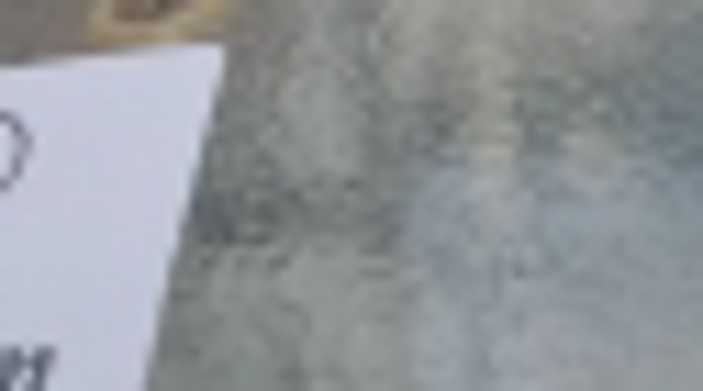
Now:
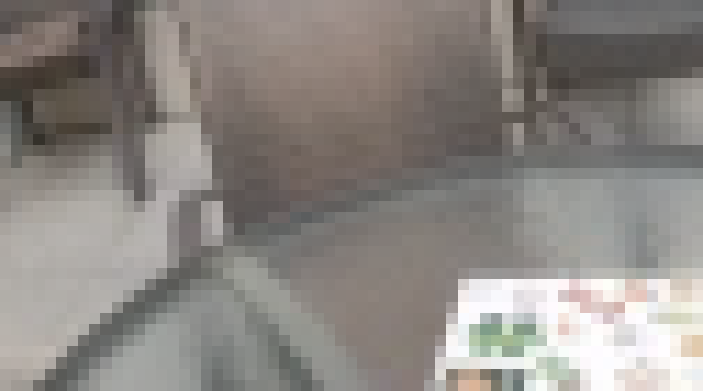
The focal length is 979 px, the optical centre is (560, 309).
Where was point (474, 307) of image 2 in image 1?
out of view
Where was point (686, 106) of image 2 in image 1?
out of view
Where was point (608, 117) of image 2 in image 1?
out of view
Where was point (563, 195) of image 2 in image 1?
out of view
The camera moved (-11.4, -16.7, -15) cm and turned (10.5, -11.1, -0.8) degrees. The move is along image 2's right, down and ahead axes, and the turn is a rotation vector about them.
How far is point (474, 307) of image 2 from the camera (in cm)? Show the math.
Match in image 1: out of view, so can't triangulate
Depth: about 77.4 cm
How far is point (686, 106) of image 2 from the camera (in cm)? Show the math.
Match in image 1: out of view, so can't triangulate
Depth: about 280.9 cm
